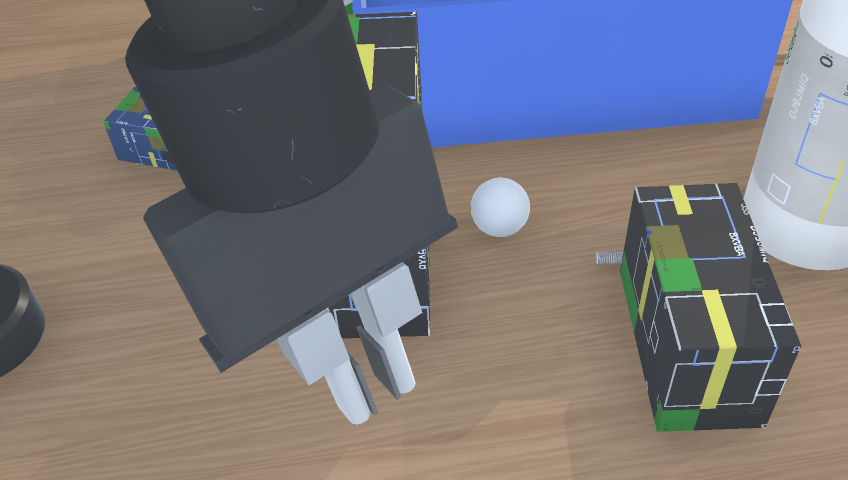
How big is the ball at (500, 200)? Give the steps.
True size ~ 3.8 cm
Edges: (500, 178), (500, 236)
Apparent size = 236 - 178 = 58 px
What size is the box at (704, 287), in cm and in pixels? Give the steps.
True size ~ 14.0 cm
Edges: (681, 185), (738, 428)
Apparent size = sqrt((738 - 681)**2 + (428 - 185)**2) = 250 px
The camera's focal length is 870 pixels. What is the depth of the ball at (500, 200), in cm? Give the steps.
Depth = focal length * true size / apparent size = 870 * 3.8 / 58 = 57.0 cm
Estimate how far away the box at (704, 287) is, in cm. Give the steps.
Depth = focal length * true size / apparent size = 870 * 14.0 / 250 = 48.7 cm
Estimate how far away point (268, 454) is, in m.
0.485
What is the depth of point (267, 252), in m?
0.308
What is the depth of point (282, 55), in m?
0.252
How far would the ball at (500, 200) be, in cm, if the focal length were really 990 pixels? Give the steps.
Depth = focal length * true size / apparent size = 990 * 3.8 / 58 = 64.9 cm
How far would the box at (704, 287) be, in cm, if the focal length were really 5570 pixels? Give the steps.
Depth = focal length * true size / apparent size = 5570 * 14.0 / 250 = 311.9 cm
